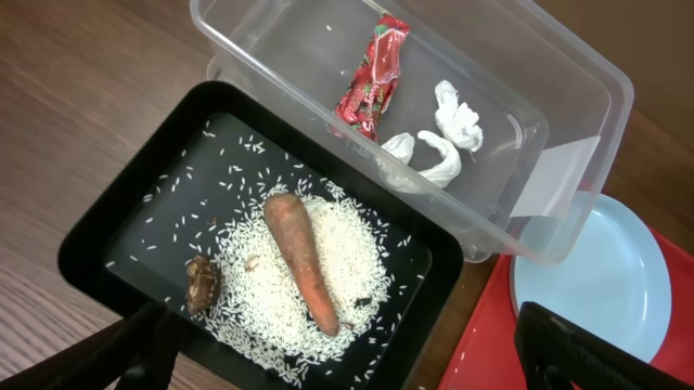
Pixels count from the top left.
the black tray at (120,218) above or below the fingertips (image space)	above
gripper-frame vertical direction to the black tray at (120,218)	down
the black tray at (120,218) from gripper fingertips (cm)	26.8
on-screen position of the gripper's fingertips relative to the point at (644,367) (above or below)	above
